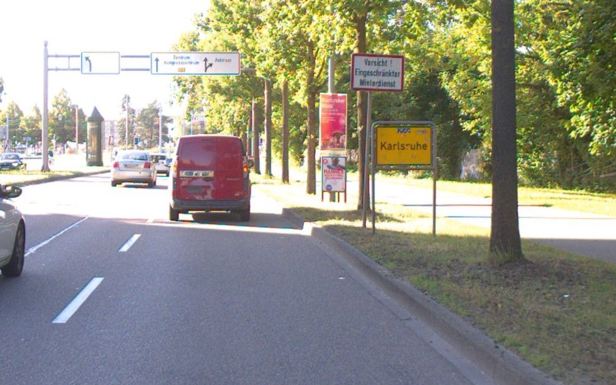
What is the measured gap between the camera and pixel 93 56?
54.6m

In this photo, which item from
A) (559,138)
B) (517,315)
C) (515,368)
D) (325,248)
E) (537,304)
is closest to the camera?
(515,368)

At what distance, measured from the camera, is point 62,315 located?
8.96 meters

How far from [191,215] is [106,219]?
2371mm

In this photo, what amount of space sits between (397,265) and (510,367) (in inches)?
190

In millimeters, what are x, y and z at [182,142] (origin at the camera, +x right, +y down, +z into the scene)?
(-2587, -965, 20417)

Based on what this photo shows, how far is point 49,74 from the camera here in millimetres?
54556

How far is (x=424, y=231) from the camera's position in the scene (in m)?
16.6

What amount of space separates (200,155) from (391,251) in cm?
828

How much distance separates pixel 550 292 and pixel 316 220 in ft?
31.5

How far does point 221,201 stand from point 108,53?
36322 millimetres

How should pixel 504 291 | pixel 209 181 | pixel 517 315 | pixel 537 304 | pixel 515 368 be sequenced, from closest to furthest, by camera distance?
pixel 515 368, pixel 517 315, pixel 537 304, pixel 504 291, pixel 209 181

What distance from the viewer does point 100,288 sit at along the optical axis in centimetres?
1087

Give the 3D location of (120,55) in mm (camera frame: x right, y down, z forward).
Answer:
(-10384, -7242, 54759)

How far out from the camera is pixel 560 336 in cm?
740

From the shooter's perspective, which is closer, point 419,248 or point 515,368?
point 515,368

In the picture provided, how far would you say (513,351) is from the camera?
6.97 m

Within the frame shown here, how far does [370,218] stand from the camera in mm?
19446

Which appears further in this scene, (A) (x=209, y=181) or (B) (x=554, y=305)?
(A) (x=209, y=181)

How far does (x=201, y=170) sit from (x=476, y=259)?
9.67m

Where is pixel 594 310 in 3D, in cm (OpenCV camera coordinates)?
(240, 94, 864)

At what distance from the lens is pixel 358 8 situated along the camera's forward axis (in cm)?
1865

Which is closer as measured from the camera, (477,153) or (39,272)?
(39,272)
